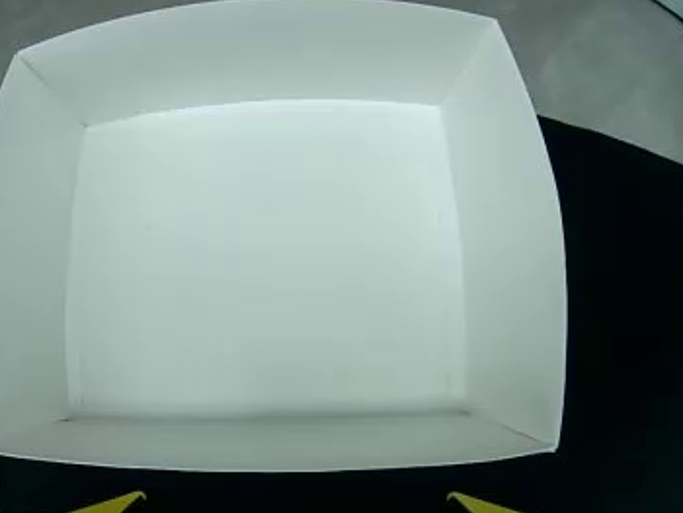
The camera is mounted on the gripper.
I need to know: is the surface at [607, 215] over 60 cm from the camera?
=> nope
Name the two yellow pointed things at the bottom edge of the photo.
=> The gripper's finger tips
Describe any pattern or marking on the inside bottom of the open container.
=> It is plain and smooth, with no clear pattern or printing.
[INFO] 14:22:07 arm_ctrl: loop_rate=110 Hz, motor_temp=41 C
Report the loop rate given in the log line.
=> The loop rate is 110 Hz.
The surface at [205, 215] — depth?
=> approximately 35.1 cm
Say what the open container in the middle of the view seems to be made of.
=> Cardboard or stiff paper
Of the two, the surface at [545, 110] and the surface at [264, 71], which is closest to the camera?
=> the surface at [264, 71]
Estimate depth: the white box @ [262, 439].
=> approximately 24.6 cm
